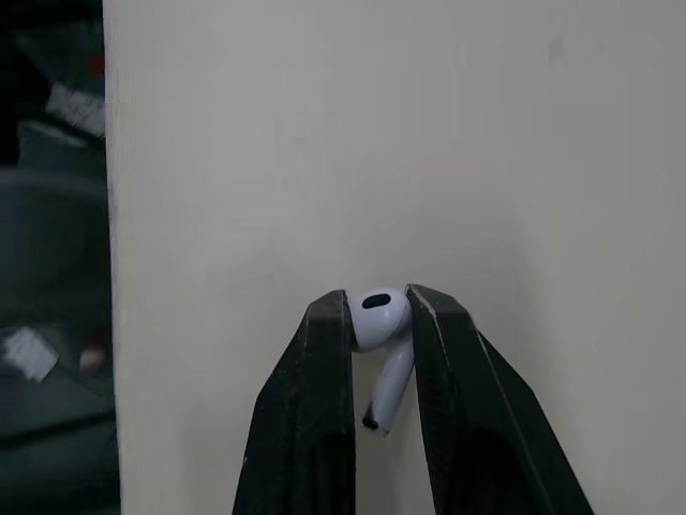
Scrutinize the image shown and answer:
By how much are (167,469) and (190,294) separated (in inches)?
1.66

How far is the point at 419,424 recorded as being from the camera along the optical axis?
0.104 meters

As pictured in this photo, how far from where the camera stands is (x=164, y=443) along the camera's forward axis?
101mm

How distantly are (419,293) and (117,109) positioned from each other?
0.318 ft

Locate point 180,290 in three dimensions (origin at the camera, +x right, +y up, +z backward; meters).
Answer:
(-0.042, -0.008, -0.108)

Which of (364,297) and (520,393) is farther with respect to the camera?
(364,297)

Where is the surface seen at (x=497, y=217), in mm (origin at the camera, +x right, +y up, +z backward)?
(40, 11, -111)

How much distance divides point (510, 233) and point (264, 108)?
0.075 meters

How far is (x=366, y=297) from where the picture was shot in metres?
0.095

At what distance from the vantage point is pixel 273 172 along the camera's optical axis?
0.113 m

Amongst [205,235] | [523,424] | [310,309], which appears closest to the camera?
[523,424]

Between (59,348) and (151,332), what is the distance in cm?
86.7

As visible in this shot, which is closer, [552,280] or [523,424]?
[523,424]

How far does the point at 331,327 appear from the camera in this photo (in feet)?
0.246

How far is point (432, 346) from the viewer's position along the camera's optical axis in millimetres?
75

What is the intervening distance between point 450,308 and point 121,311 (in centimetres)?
8.2

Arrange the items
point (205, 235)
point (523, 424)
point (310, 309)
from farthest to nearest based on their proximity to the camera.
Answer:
point (205, 235) > point (310, 309) > point (523, 424)

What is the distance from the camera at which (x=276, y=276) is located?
0.355ft

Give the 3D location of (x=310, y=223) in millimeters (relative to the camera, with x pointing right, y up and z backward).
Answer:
(-9, 9, -111)

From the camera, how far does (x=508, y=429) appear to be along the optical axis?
0.194 feet

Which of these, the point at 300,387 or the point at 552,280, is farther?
the point at 552,280

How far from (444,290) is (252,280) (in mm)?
49

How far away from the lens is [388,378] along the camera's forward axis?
3.58 inches
